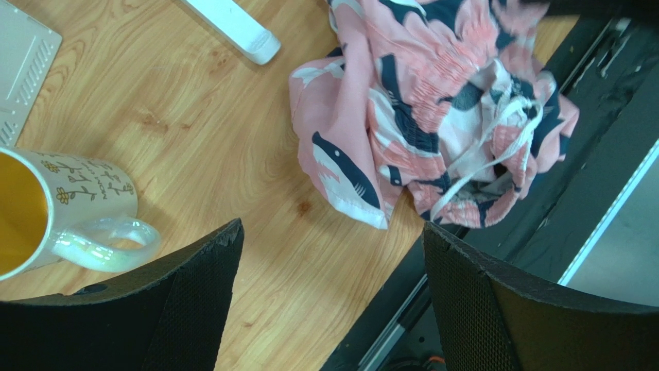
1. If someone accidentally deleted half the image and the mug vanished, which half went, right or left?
left
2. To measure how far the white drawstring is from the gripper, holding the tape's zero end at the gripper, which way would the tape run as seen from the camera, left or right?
right
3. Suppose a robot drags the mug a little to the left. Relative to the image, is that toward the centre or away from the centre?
away from the centre
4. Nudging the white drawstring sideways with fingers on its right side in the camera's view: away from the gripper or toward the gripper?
toward the gripper
